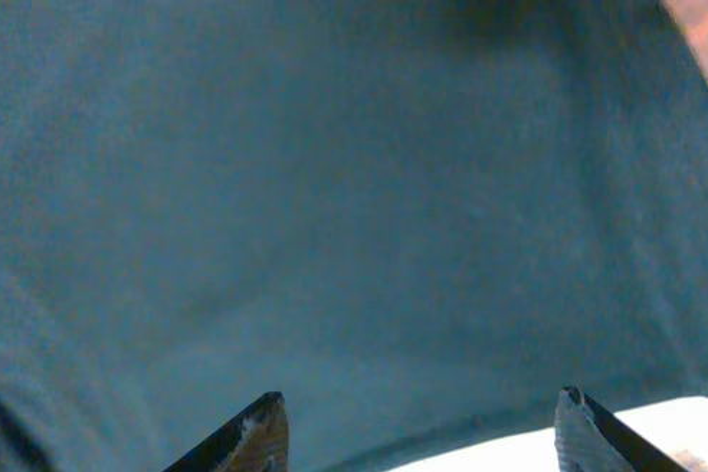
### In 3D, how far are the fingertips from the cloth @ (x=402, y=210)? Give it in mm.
130 millimetres

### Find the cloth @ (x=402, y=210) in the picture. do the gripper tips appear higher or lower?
lower

